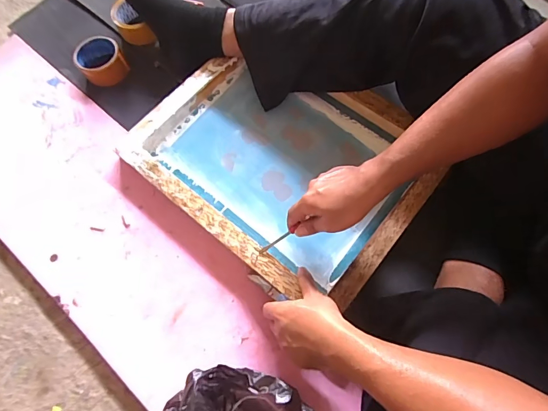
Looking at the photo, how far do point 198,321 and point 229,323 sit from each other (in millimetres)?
48

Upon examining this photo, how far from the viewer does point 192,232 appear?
0.629 meters

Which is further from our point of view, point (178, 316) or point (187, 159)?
point (187, 159)

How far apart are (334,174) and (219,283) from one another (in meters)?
0.258

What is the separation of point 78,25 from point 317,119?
1.847 feet

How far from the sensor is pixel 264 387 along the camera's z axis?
52.2 centimetres

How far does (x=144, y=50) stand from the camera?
746 millimetres

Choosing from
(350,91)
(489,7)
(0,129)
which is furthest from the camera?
(0,129)

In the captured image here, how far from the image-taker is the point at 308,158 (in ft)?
2.132

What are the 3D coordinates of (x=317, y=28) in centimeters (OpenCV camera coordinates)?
(6.7, -27.1, 54.3)

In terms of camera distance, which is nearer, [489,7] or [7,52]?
[489,7]

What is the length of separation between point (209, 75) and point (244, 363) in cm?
49.0

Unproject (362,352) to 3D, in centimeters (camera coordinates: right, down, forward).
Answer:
(10.0, 16.3, 41.8)

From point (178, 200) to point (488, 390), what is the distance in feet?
1.578

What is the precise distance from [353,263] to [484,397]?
24.8cm

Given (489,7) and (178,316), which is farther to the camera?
(178,316)

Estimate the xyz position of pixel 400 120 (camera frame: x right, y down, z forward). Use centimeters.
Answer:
(22.0, -14.9, 61.8)

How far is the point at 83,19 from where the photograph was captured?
31.48 inches

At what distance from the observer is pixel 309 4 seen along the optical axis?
0.565 meters

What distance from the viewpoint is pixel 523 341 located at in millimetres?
433

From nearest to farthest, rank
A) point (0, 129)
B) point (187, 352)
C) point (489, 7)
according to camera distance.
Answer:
point (489, 7)
point (187, 352)
point (0, 129)

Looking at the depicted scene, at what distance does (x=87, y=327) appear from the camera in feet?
1.934

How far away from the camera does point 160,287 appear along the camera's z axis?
60.4 cm
